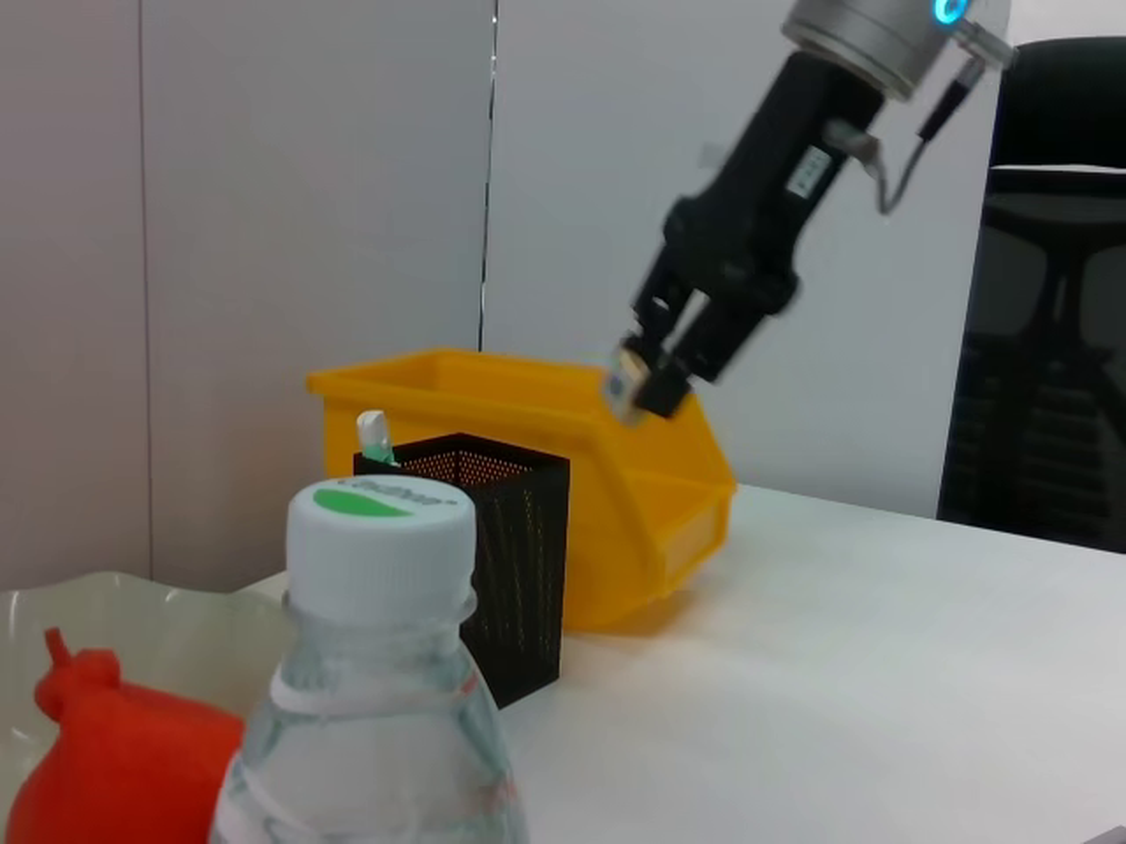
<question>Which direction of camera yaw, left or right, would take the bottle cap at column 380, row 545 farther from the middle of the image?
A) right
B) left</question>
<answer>A</answer>
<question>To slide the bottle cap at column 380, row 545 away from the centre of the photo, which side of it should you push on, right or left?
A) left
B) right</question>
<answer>B</answer>
